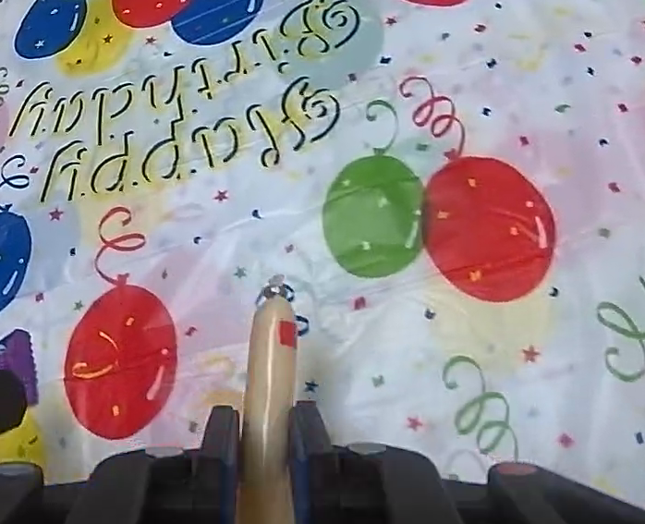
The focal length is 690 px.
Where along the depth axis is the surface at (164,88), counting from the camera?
It's roughly 26.2 cm from the lens.

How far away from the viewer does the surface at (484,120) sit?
The camera is 22.3 cm from the surface at (484,120).

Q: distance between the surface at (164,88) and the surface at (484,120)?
Straight line: 12.4 cm.

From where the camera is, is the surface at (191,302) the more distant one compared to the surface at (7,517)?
yes

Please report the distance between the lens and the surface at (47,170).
Maybe 26.1 cm.

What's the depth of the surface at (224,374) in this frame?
That's 21.0 cm.

